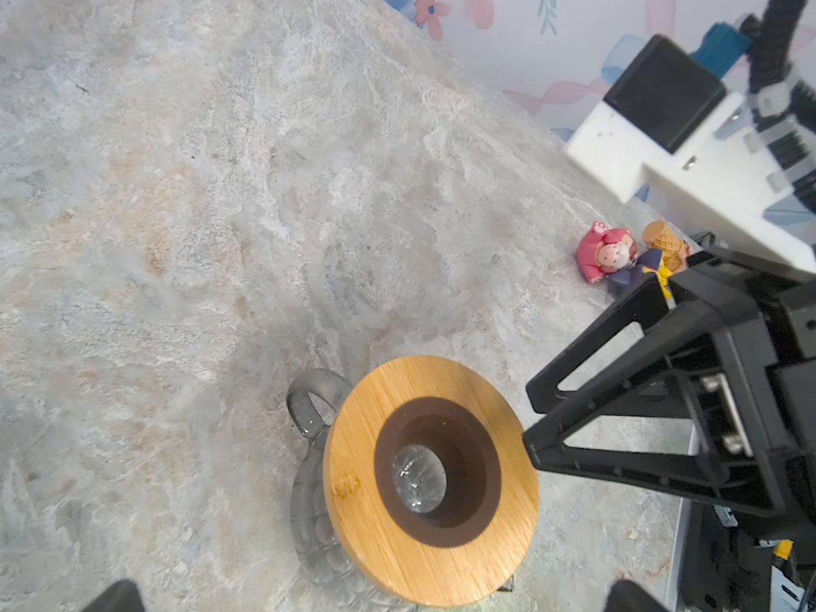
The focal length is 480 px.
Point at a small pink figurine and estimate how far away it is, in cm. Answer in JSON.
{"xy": [606, 252], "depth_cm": 42.2}
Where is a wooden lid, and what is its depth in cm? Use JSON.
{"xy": [440, 558], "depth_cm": 19.5}
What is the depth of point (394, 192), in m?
0.41
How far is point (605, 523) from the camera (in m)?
0.35
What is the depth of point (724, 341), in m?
0.15
